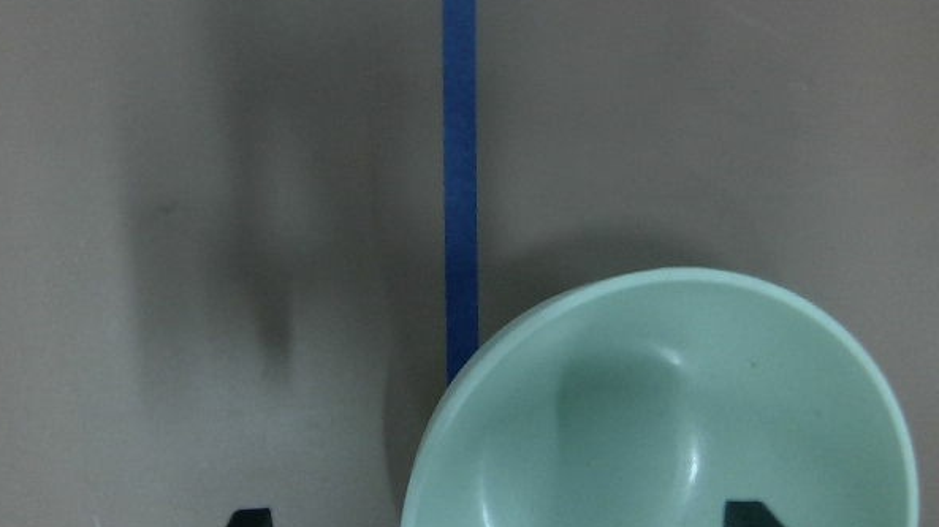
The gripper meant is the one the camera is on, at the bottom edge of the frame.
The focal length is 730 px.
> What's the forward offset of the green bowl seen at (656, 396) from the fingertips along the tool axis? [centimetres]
6.0 cm
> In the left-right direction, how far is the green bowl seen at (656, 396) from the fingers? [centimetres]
5.2 cm right
